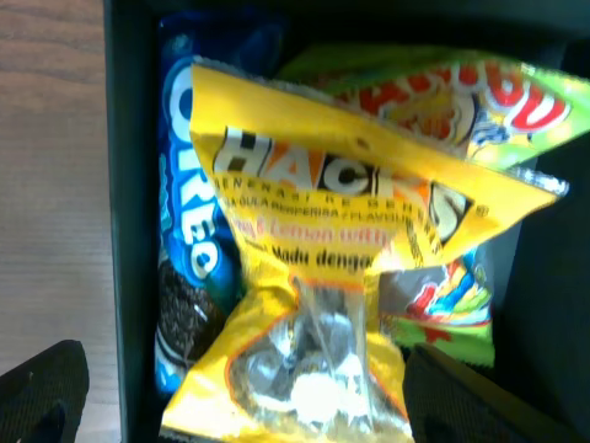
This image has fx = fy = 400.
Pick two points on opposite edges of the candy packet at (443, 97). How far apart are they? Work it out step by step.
Actual span ≈ 11.6 cm
Endpoints: (295, 57), (581, 135)
Apparent span = sqrt((581 - 295)^2 + (135 - 57)^2) = 296 px
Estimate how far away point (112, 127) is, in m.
0.12
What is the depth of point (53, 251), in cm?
21.5
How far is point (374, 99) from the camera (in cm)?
15.0
